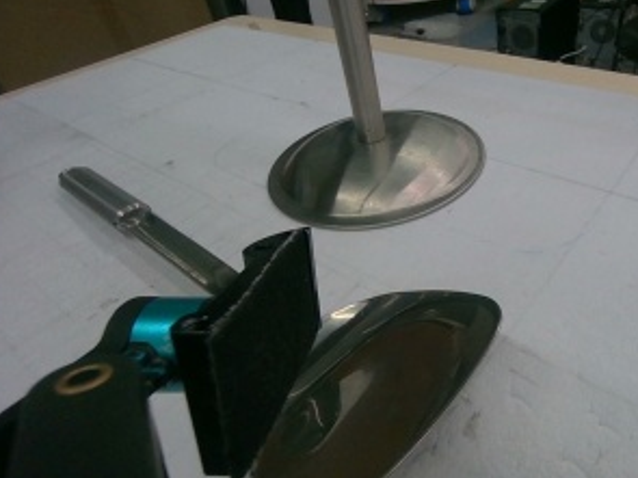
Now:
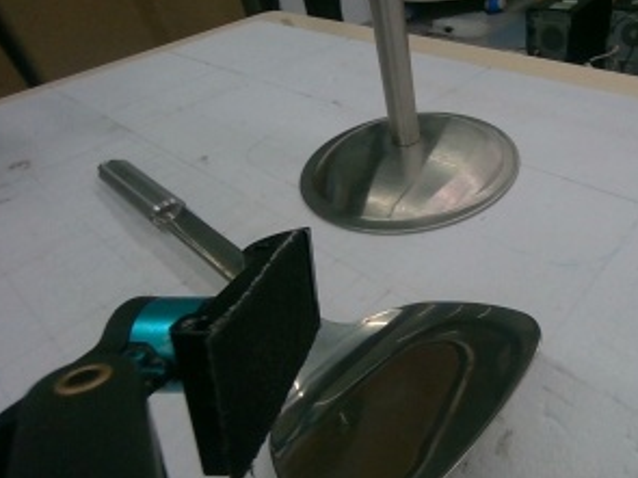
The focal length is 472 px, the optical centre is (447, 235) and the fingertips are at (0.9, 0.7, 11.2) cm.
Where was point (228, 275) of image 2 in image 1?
[195, 276]
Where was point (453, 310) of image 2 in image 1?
[416, 299]
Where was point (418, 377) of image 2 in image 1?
[386, 365]
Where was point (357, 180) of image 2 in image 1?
[326, 179]
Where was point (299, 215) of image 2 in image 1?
[267, 215]
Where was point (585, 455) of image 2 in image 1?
[549, 431]
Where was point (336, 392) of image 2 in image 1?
[305, 383]
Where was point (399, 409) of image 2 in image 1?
[367, 397]
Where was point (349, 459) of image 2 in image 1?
[319, 448]
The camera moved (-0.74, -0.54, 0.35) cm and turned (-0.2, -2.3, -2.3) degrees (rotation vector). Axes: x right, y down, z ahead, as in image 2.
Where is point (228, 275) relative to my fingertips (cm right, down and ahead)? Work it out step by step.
In image 1: (195, 276)
Lens distortion: small
With the camera's turn undone = (195, 276) rotated by (0.2, 2.3, 2.3) degrees = (218, 264)
Parallax in y = 264 - 275 = -11 px
Pixels from centre = 264 - 235 = 29 px
Depth = (focal length · move down - pixels from centre · move ahead) / parallax = (472 · (-0.54) - 29 · 0.35) / (-11) = (-254.88 - 10.15) / (-11) = -265.03 / (-11) = 24.1 cm
Right of the camera = (x - centre x) · depth / focal length = (228 - 447) · 24.1 / 472 = -11.2 cm
Down from the camera = (y - centre y) · depth / focal length = (275 - 235) · 24.1 / 472 = 2.0 cm
Offset = (right, down, depth) - fingertips = (-11.2, 2.0, 24.1) - (0.9, 0.7, 11.2) = (-12.1, 1.3, 12.9) cm
Is that point where the fingertips would close? no
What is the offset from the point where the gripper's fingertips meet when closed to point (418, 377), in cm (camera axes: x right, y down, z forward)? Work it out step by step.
In image 1: (386, 365)
Lens distortion: small
With the camera's turn undone = (386, 365) rotated by (0.2, 2.3, 2.3) degrees = (400, 360)
Parallax in x = 400 - 418 = -18 px
Pixels from centre = 400 - 447 = -47 px
Depth = (focal length · move right - pixels from centre · move ahead) / parallax = (472 · (-0.74) - (-47) · 0.35) / (-18) = (-349.28 - (-16.45)) / (-18) = -332.83 / (-18) = 18.5 cm
Right of the camera = (x - centre x) · depth / focal length = (418 - 447) · 18.5 / 472 = -1.1 cm
Down from the camera = (y - centre y) · depth / focal length = (377 - 235) · 18.5 / 472 = 5.6 cm
Offset = (right, down, depth) - fingertips = (-1.1, 5.6, 18.5) - (0.9, 0.7, 11.2) = (-2.0, 4.9, 7.3) cm
Is that point where the fingertips would close? no
